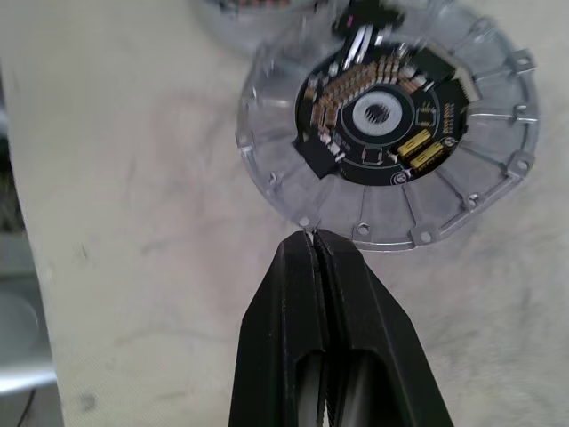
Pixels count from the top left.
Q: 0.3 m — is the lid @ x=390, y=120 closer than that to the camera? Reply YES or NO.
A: YES.
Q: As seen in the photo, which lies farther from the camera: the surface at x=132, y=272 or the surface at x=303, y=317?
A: The surface at x=132, y=272, I'd say.
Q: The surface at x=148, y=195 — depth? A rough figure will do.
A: 0.16 m or so.
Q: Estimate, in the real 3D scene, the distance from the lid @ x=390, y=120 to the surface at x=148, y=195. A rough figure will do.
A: approx 0.11 m
